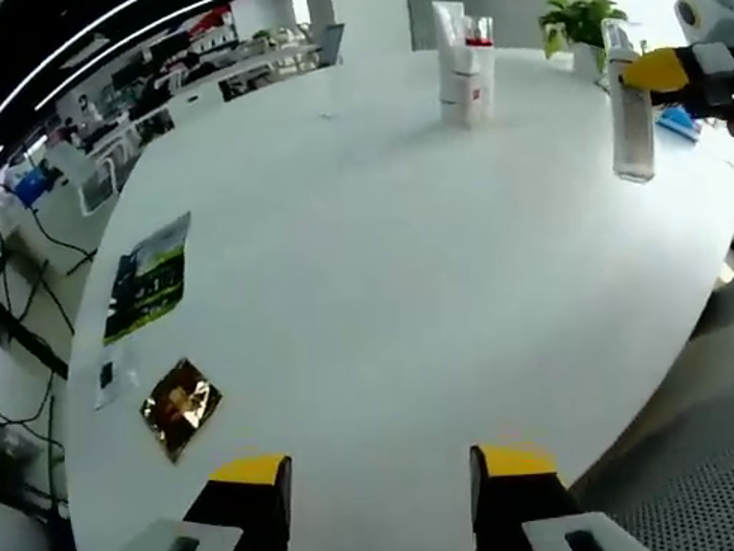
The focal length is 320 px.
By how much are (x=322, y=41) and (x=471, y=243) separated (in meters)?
2.351

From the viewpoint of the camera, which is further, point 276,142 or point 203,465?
point 276,142

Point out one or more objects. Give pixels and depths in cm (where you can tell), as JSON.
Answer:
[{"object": "round white table", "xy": [393, 292], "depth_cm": 22.3}, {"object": "potted plant", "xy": [581, 12]}, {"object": "green leaflet", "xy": [148, 276], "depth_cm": 28.9}, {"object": "small gold square", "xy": [181, 402], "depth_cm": 18.6}]

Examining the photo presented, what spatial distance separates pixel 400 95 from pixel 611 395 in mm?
589

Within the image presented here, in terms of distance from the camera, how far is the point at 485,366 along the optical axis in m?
0.174

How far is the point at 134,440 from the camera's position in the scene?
16.7cm

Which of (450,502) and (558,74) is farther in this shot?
(558,74)

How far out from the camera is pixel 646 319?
6.65 inches

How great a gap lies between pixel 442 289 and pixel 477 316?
32mm

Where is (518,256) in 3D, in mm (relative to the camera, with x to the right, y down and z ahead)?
(117, -16, 228)

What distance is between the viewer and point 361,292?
0.745 ft

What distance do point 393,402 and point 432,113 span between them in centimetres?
44.8

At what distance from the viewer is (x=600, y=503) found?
0.102 meters

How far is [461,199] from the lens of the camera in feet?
0.938

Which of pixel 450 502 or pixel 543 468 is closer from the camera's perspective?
pixel 543 468

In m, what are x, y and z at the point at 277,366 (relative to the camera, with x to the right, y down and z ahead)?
(-0.059, 0.058, 0.196)

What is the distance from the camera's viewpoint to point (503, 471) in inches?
3.09

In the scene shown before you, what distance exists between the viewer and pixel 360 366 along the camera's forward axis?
188mm
